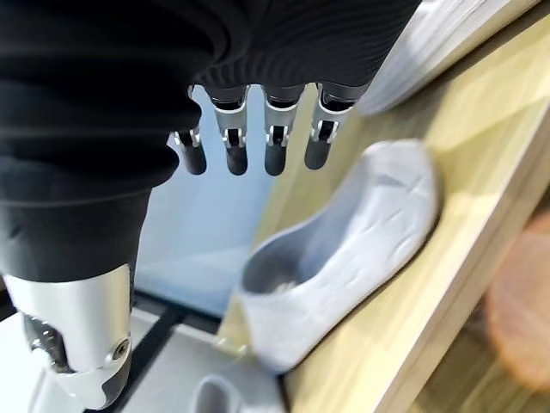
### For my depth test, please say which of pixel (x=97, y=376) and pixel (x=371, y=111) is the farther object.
pixel (x=371, y=111)

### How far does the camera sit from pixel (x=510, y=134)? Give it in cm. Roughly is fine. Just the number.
11

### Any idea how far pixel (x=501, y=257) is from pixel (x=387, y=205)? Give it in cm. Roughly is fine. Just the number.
5

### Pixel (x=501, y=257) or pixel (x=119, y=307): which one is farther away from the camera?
pixel (x=501, y=257)

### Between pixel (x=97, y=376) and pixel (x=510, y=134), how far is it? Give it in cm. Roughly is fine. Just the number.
17

